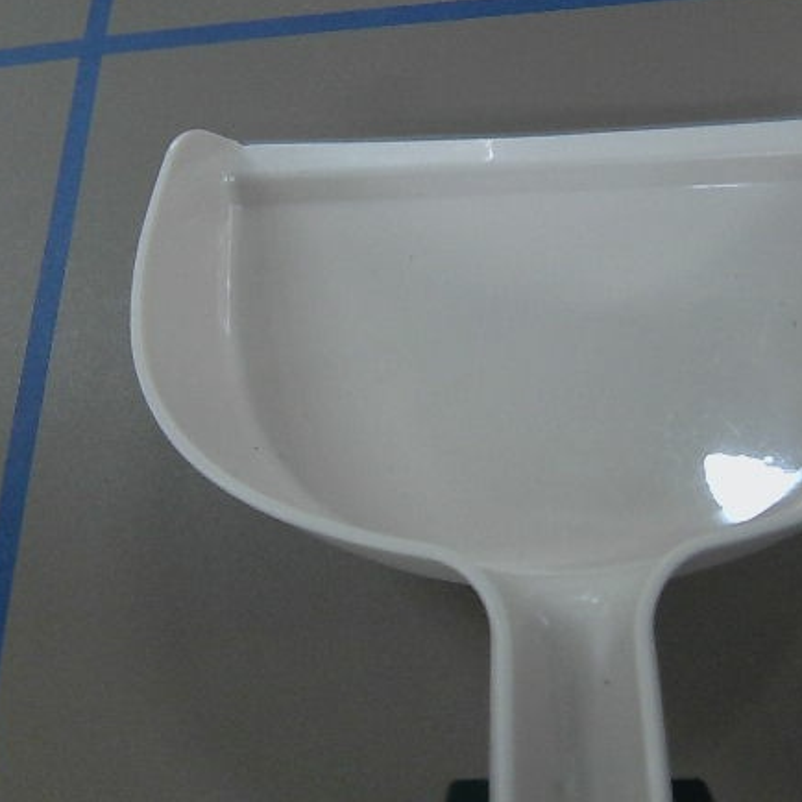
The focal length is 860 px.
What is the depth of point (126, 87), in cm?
35.7
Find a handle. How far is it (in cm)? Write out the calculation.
Location: (575, 673)
Endpoints: (491, 691), (656, 683)
Apparent size = sqrt((656 - 491)**2 + (691 - 683)**2) = 165 px
Physical size ~ 2.8 cm
Depth = focal length * physical size / apparent size = 860 * 2.8 / 165 = 14.6 cm
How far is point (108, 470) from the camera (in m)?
0.299
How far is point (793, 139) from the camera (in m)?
0.284
